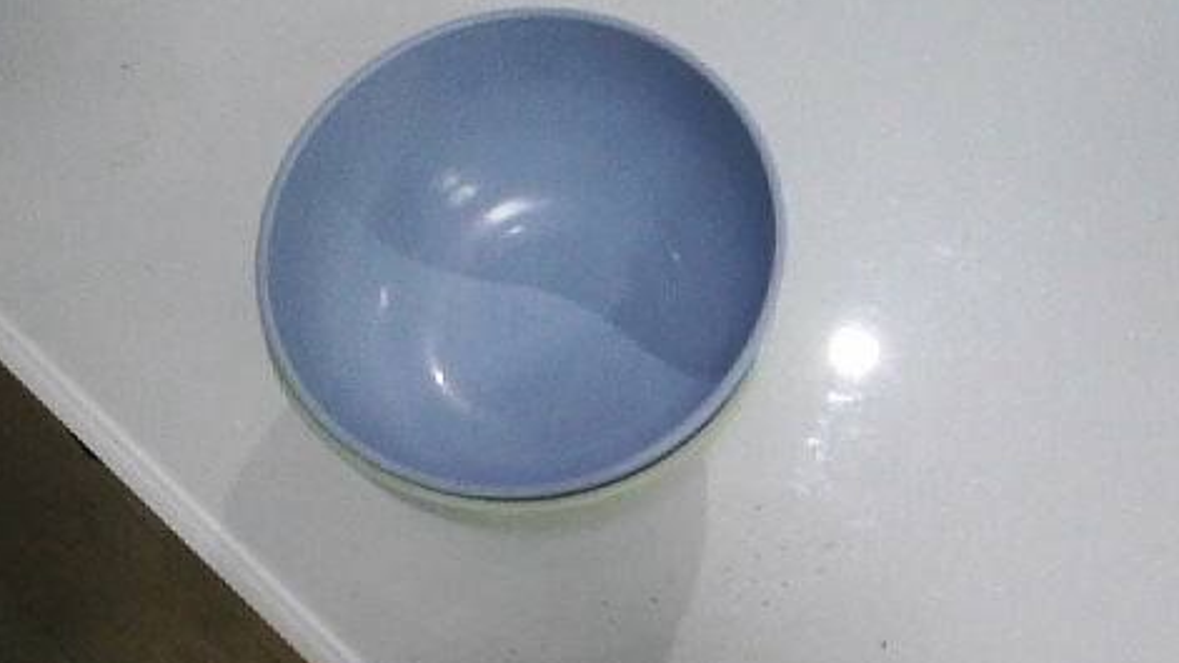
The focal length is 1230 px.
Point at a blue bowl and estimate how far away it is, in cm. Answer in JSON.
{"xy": [519, 226], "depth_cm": 37.4}
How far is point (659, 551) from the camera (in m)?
0.36
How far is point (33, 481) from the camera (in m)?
1.26
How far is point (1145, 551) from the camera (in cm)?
36.2
